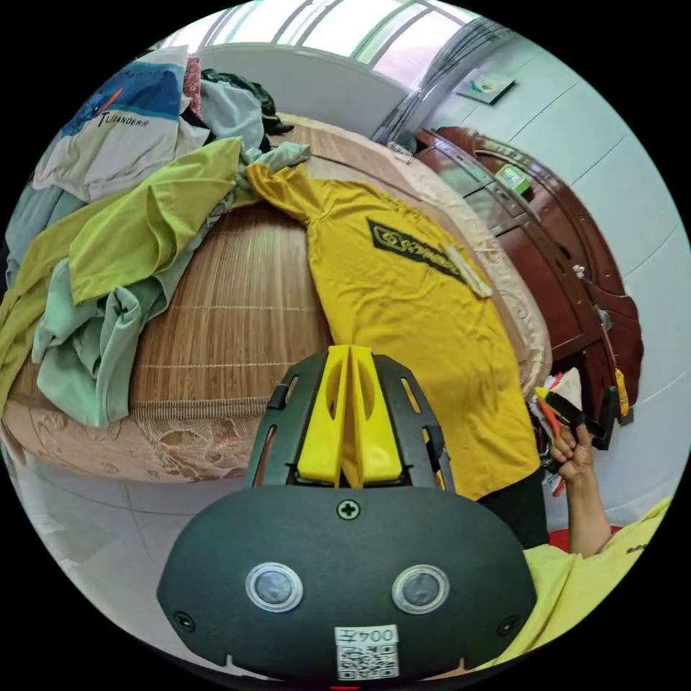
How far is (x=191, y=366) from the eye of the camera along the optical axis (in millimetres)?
146

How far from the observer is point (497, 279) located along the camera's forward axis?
620 mm

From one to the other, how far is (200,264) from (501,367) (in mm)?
565

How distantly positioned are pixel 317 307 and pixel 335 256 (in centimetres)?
9.9

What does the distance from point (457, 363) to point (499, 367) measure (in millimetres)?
175

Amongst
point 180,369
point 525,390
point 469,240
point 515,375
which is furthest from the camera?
point 469,240

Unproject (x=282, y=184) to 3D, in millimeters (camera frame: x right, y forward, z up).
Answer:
(-114, 263, 284)

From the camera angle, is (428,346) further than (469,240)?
No

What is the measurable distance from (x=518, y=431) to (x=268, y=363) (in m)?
0.48

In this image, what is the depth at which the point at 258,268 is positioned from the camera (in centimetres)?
21.7

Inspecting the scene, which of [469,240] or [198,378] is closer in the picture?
[198,378]

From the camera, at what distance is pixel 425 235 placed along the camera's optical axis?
0.48 m

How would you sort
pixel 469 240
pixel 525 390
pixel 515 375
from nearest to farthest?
pixel 515 375
pixel 525 390
pixel 469 240

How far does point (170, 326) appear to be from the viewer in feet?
0.48

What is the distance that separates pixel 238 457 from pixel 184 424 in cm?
5.8

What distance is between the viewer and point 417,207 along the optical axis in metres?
0.57

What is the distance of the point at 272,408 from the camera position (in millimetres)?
81

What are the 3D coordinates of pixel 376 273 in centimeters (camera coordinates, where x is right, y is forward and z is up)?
(4.2, 30.2, 12.4)

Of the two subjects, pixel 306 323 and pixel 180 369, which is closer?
pixel 180 369

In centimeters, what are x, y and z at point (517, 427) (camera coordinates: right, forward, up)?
(35.5, 32.0, -15.9)

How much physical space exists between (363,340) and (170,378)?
203 mm

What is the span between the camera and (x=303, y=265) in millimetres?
248

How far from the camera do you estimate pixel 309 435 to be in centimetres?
7.2
